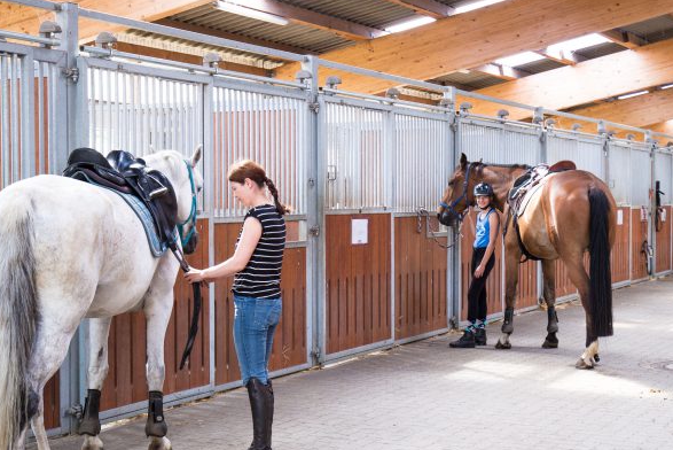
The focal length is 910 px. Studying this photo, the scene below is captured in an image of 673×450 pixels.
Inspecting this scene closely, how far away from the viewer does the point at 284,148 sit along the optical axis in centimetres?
742

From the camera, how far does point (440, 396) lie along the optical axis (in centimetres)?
665

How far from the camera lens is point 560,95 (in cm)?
2038

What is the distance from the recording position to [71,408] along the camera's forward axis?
5491 mm

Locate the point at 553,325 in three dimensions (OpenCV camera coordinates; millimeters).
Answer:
(2137, 988, 9010)

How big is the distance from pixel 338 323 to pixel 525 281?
4.43 meters

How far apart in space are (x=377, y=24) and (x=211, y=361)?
34.8 feet

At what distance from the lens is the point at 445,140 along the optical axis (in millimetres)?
10026

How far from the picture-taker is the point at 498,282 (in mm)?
11074

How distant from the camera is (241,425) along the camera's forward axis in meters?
5.80

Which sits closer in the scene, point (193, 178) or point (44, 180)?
point (44, 180)

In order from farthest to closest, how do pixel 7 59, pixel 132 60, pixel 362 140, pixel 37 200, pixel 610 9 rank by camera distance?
pixel 610 9, pixel 362 140, pixel 132 60, pixel 7 59, pixel 37 200

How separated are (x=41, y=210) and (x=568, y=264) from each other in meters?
5.40

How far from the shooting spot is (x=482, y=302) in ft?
29.6

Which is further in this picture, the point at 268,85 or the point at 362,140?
the point at 362,140

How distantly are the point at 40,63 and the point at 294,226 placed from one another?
273 centimetres

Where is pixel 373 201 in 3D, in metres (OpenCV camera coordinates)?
(0.35, -0.23, 8.67)

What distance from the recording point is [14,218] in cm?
389

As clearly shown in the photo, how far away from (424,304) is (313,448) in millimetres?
4417

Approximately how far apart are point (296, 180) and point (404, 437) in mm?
2775

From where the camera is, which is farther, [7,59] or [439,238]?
[439,238]

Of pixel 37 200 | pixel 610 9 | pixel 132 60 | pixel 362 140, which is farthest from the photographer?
pixel 610 9

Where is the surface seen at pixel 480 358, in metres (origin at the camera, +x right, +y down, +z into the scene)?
(1.32, 1.22, 8.34)
